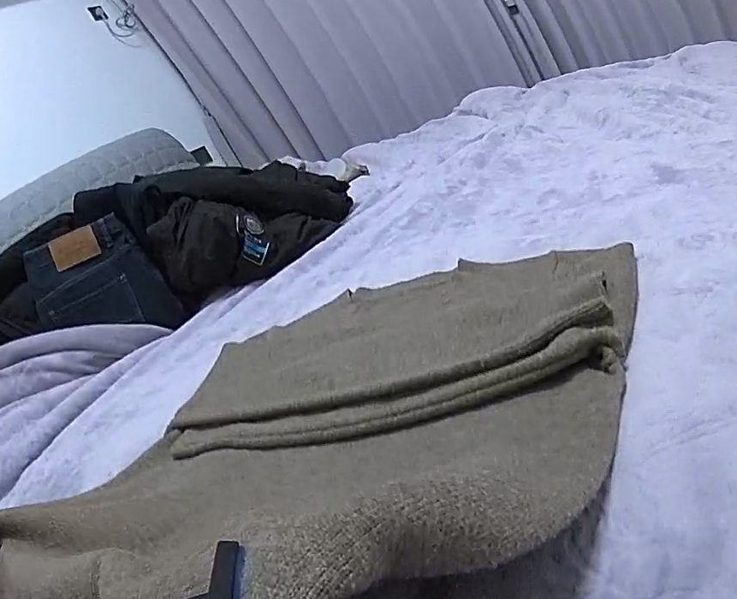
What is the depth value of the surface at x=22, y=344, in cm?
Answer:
That's 75.2 cm.
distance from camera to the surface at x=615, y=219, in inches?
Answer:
It's roughly 18.4 in from the lens.
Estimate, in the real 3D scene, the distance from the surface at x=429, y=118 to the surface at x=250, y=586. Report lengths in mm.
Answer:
My estimate is 2052 mm.
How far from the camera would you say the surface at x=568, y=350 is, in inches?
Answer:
It's 11.7 in away.
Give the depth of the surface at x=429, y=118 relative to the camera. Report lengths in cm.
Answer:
197.2 cm, roughly.
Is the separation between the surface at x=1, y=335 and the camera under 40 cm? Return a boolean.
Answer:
False
